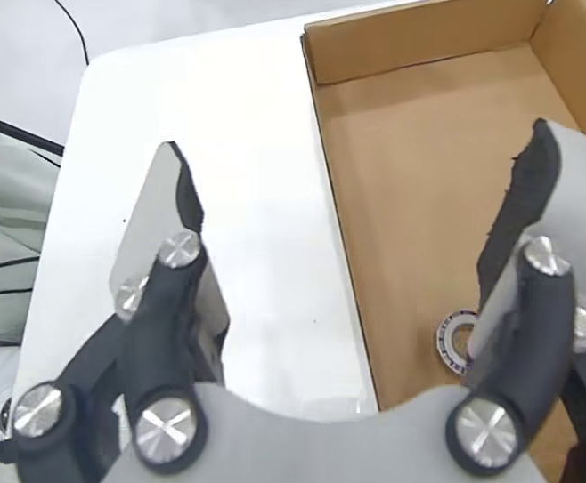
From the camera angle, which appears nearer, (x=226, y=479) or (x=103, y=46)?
(x=226, y=479)

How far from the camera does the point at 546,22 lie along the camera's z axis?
0.301m

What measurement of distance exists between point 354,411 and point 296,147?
0.638ft

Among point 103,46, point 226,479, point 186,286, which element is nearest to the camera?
point 226,479

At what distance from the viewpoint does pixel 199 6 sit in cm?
127.9

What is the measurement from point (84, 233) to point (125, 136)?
91 mm

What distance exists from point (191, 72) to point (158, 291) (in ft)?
1.190

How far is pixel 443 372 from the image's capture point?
27.2 centimetres

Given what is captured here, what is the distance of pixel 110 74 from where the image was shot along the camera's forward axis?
0.420 m

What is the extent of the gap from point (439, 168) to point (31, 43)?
153.1cm

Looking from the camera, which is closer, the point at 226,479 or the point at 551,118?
the point at 226,479

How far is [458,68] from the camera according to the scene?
1.104 feet

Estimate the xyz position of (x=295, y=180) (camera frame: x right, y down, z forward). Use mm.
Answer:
(0, -49, 340)

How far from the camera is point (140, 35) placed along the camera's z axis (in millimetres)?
1274

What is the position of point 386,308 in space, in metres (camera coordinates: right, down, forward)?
(0.060, 0.043, 0.291)

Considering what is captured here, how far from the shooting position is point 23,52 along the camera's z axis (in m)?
1.333

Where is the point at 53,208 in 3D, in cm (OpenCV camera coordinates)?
(-20.0, -2.9, 37.8)

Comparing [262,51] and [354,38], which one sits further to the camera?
[262,51]

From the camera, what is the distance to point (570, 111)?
0.301 metres

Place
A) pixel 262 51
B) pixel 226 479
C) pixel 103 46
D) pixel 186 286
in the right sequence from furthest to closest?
pixel 103 46, pixel 262 51, pixel 186 286, pixel 226 479

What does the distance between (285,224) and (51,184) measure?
554 mm

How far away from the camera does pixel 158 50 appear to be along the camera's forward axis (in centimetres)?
41.8

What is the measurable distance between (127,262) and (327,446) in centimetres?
5.5
